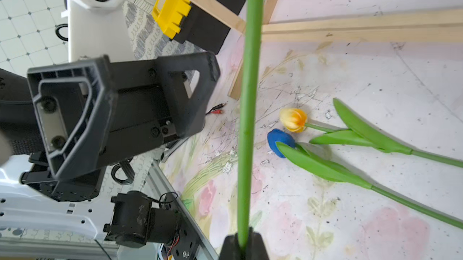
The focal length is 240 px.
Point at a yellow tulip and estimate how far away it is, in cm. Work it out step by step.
Pixel: (291, 116)
Edge pixels: (279, 120), (307, 120)
Span in pixels = 307 - 279 = 28 px
True span: about 3.9 cm
Depth = focal length * true span / span in pixels = 240 * 3.9 / 28 = 33.4 cm
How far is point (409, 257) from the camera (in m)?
0.22
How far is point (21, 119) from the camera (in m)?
0.20
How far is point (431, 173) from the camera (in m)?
0.23
